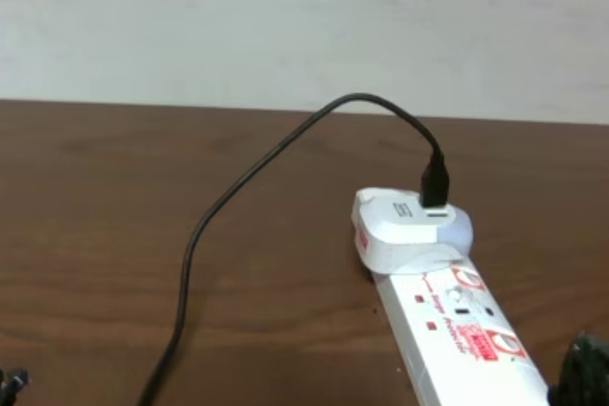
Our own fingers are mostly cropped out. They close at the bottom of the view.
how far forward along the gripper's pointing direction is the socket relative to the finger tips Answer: Along where the gripper points, the separation between its tips and the socket is 165 mm.
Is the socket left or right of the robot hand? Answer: Compared with the jaws, the socket is off to the right.
